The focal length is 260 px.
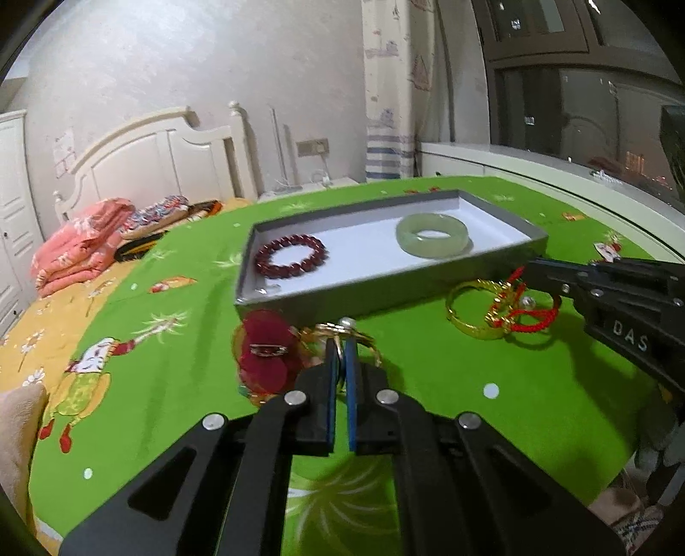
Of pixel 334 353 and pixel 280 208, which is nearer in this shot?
pixel 334 353

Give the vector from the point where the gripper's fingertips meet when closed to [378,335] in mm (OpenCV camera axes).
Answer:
(25, 2, 45)

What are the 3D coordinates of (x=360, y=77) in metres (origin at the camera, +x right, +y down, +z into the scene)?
(0.105, -1.142, 1.153)

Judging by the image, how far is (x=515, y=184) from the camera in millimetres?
503

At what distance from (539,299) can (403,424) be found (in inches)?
7.52

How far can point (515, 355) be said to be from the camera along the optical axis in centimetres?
14.0

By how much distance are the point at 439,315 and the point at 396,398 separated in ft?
0.402

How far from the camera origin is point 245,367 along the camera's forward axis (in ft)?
0.452

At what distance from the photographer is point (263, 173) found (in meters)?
1.353

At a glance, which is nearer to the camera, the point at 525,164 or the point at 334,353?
the point at 334,353

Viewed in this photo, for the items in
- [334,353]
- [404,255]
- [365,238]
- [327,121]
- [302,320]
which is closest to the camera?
[334,353]

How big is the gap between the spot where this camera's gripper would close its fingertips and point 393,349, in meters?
0.048

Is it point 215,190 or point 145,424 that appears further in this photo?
point 215,190

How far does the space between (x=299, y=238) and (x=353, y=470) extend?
0.250 metres

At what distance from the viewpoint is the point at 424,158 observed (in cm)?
93.3

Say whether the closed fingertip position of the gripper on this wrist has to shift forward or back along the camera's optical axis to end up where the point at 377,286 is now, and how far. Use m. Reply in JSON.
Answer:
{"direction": "forward", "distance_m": 0.051}

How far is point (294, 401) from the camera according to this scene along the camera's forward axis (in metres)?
0.072

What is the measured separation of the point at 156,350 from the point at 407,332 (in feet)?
0.673

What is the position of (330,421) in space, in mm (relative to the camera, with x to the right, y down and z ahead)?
(-3, 41, 69)

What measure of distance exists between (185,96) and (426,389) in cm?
166.6

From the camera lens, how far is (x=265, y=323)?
0.482 feet

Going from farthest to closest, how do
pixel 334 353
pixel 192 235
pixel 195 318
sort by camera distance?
pixel 192 235 → pixel 195 318 → pixel 334 353

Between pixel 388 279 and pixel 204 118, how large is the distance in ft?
4.960

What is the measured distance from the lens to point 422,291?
195 millimetres

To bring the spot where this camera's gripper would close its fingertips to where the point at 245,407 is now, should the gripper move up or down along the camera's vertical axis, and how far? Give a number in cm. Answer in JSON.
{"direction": "down", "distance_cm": 4.0}

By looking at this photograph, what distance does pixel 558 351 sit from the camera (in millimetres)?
132

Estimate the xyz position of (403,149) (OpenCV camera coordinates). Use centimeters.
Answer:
(24.6, -53.2, 94.9)
